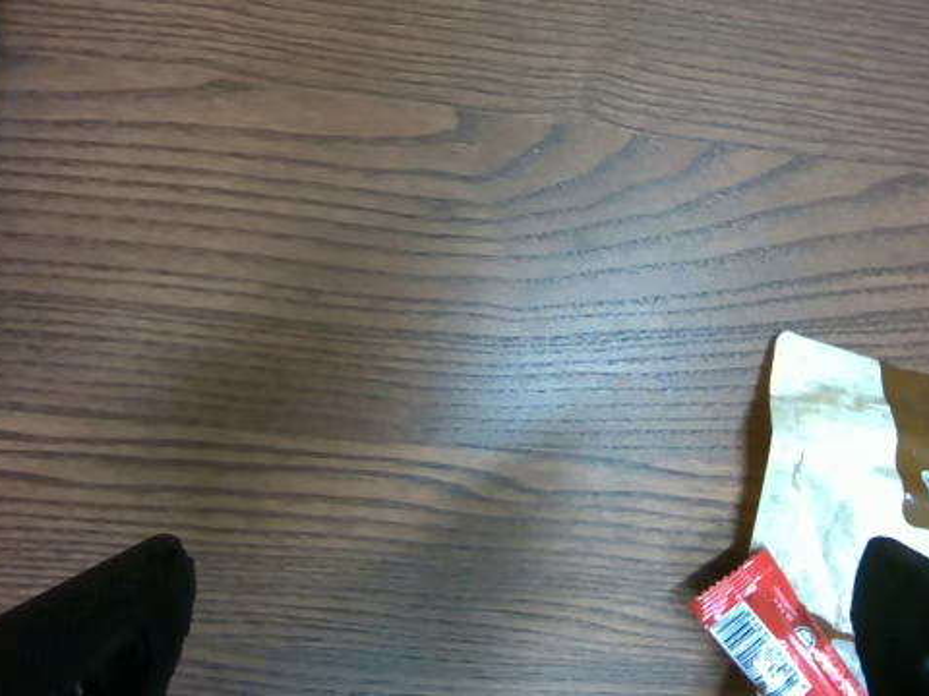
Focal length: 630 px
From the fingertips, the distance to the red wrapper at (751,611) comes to 0.152 metres.
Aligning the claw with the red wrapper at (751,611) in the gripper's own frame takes 0.081 metres to the right and 0.101 metres down.
